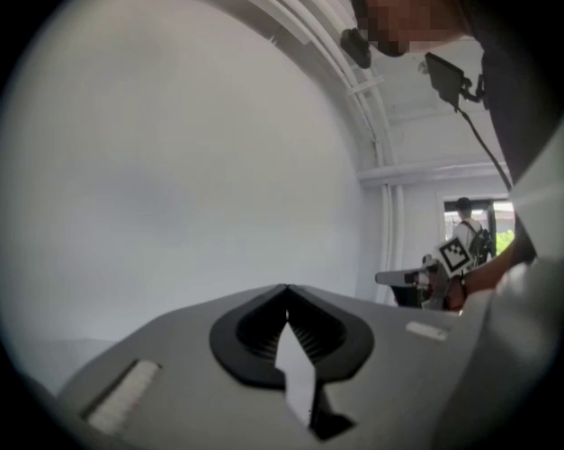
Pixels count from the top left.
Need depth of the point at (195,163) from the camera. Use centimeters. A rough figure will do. 33 centimeters
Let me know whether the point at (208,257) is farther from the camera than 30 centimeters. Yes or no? yes
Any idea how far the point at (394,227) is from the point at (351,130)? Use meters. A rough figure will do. 1.18 meters
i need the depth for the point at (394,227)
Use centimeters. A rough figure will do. 123 centimeters
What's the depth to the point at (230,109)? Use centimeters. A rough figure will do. 38 centimeters
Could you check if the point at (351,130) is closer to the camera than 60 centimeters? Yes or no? no
